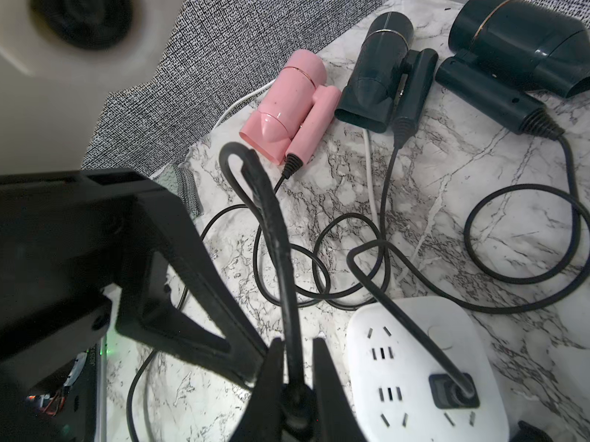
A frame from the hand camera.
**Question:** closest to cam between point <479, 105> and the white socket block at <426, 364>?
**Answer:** white socket block at <426, 364>

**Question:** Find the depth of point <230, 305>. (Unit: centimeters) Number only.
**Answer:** 10.2

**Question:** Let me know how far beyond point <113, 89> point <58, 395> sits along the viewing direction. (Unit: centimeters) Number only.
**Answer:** 25.7

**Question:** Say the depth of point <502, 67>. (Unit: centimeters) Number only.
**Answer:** 27.1

